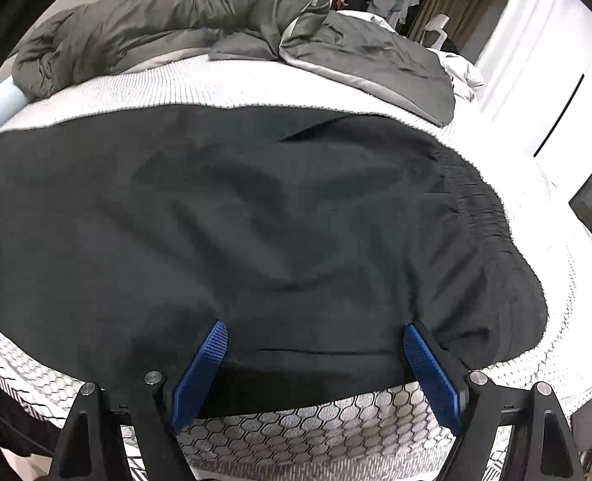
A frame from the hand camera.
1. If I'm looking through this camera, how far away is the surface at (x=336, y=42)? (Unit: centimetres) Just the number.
60.9
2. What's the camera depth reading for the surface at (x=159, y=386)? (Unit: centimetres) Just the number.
6.7
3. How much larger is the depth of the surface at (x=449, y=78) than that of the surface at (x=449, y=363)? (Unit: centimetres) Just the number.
60.5
